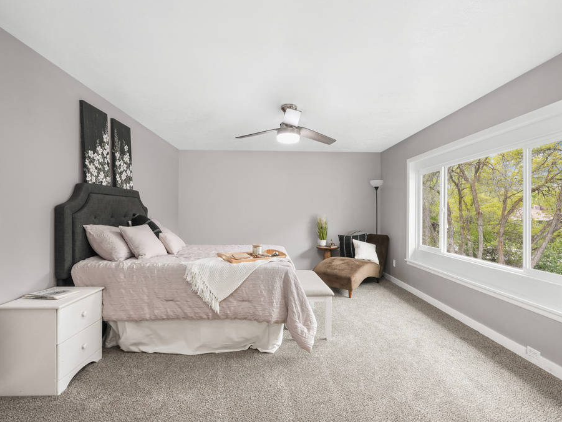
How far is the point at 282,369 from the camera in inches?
83.9

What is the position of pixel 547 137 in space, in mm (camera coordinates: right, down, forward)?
(2227, -618, 2390)

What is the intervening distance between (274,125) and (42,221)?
2.66 metres

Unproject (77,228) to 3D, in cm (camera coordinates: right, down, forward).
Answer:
(-172, 15, 236)

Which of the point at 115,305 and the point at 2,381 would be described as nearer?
the point at 2,381

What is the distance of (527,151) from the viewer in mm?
2607

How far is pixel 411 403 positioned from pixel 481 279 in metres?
1.88

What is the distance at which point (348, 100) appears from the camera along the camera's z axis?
9.61 feet

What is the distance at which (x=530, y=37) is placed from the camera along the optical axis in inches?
74.0

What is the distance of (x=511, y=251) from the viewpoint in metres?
2.87

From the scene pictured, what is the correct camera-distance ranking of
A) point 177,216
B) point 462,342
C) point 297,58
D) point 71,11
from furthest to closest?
point 177,216, point 462,342, point 297,58, point 71,11

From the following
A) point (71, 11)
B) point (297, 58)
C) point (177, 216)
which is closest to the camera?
point (71, 11)

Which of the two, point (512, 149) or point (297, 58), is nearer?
point (297, 58)

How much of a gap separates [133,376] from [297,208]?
3831 mm

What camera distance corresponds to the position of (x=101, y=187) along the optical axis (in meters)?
2.76

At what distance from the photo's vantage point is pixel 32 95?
2.06m

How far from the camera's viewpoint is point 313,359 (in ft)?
7.51

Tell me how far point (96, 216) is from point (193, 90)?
59.5 inches

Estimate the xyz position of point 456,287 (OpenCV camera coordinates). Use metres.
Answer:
(1.98, 0.86, 3.20)

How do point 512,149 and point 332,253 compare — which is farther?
point 332,253

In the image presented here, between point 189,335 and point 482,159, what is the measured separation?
11.8 feet

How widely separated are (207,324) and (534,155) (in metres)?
3.27

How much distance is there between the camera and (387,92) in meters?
2.74
